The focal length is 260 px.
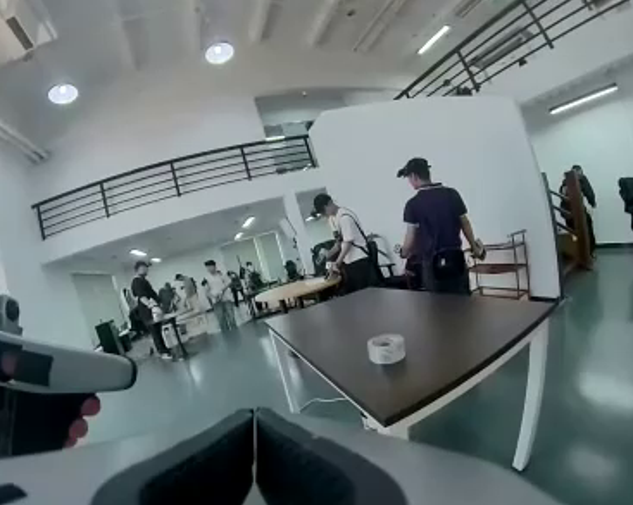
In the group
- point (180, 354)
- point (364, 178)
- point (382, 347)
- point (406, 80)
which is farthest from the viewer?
point (406, 80)

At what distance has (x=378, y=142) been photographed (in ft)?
13.439

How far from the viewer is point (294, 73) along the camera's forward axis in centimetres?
599.2

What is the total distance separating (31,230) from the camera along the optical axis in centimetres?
328.8

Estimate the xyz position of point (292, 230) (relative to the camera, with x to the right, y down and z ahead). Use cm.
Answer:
(-45.2, -43.5, 500.6)

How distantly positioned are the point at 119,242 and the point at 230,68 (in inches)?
186.65

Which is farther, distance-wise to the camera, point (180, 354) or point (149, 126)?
point (149, 126)

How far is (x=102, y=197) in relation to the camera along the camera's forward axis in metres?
4.126

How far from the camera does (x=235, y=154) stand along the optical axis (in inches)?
208.22

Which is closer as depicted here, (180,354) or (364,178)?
(180,354)

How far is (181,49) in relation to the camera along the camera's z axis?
461.6 cm

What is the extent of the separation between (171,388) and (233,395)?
1.035 meters

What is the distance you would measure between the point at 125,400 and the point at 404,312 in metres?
3.404

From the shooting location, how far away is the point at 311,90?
20.886ft

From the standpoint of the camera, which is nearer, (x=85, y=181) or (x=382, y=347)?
(x=382, y=347)

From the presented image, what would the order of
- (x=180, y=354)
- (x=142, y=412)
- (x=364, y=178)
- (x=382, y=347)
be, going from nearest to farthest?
(x=382, y=347)
(x=142, y=412)
(x=180, y=354)
(x=364, y=178)

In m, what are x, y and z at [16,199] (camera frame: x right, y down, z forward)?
(-5.523, -1.283, 2.898)

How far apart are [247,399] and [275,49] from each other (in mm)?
7418

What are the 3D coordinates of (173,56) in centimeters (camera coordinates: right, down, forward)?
(-294.2, -464.1, 468.6)

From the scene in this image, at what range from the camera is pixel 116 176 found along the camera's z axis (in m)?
4.225

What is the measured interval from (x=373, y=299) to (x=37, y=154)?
22.290 ft

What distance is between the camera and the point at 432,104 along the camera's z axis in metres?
3.126

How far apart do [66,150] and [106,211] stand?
1.796 metres
